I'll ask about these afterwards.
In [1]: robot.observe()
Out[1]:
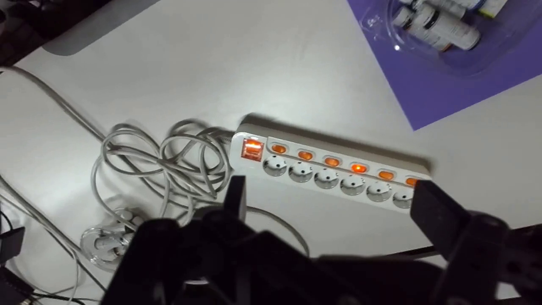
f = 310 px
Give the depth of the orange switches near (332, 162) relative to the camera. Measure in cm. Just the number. 47.9
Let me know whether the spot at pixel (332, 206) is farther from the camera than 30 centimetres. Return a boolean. true
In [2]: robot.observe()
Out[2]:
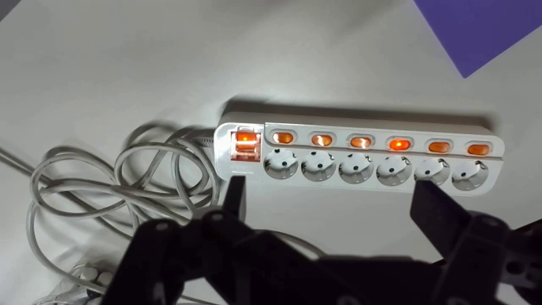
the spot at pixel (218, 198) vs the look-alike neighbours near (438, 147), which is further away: spot at pixel (218, 198)
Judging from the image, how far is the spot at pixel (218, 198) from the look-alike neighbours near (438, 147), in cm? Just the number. 27.0
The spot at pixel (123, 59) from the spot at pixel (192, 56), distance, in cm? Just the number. 7.5
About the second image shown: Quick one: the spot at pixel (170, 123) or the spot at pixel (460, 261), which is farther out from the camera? spot at pixel (170, 123)
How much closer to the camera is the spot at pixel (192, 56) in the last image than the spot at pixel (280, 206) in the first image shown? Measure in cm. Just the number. 24.6
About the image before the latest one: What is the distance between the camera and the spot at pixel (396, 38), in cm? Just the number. 41.1
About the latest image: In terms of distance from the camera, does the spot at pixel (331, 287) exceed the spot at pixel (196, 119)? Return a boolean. false
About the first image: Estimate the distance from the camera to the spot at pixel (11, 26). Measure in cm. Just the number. 48.7
